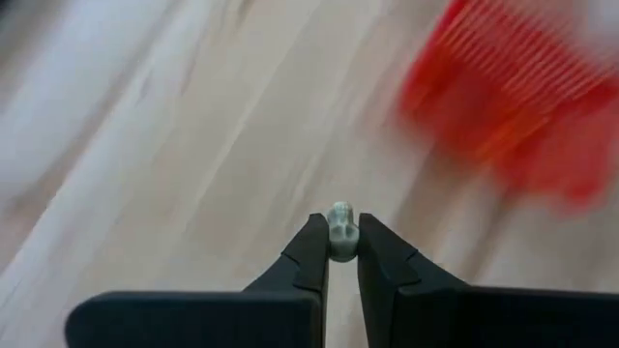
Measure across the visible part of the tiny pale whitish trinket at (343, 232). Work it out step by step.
Actual size ≈ 2.1 cm
Opposite edges: (340, 201), (346, 261)
Size in the image = sqrt((346 - 340)^2 + (261 - 201)^2) = 60 px
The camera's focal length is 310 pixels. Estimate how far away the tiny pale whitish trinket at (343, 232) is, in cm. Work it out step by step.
Distance from the camera = focal length * actual size / size in the image = 310 * 2.1 / 60 = 10.8 cm
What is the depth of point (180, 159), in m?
0.229
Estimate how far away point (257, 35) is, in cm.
24.3
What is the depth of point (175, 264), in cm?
22.3
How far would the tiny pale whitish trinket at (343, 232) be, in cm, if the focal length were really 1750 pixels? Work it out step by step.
Distance from the camera = focal length * actual size / size in the image = 1750 * 2.1 / 60 = 61.2 cm
